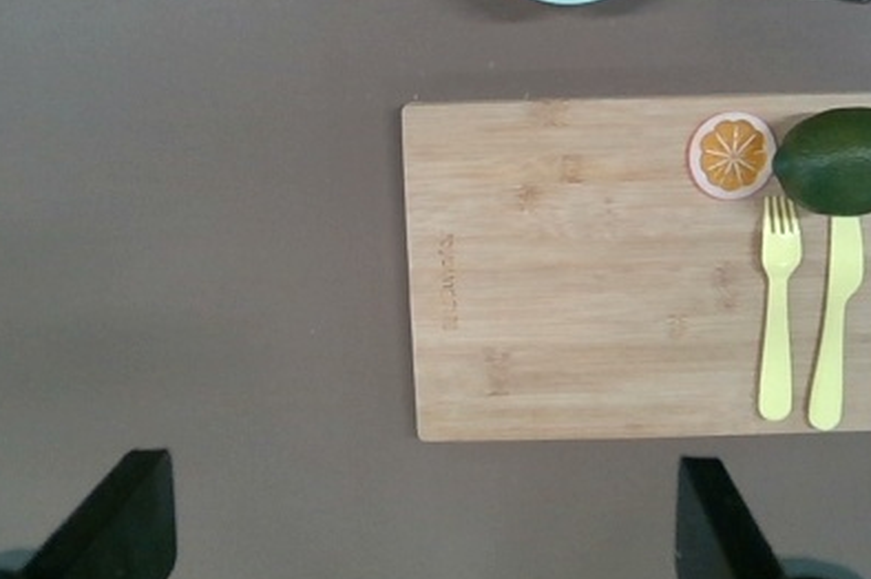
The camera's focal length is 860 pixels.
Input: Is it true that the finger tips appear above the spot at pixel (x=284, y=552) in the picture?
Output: yes
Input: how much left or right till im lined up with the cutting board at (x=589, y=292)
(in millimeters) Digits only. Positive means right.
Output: 82
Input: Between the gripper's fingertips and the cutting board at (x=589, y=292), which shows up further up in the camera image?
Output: the cutting board at (x=589, y=292)
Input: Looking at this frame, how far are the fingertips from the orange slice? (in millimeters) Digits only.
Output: 429
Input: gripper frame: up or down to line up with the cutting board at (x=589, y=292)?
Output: down
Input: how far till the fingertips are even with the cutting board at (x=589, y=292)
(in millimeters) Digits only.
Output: 407
